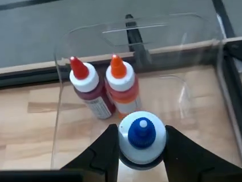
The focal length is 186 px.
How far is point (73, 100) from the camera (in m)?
0.29
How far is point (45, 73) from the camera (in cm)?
29.9
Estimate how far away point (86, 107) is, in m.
0.28
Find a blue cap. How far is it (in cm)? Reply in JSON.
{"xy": [139, 138], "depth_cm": 8.8}
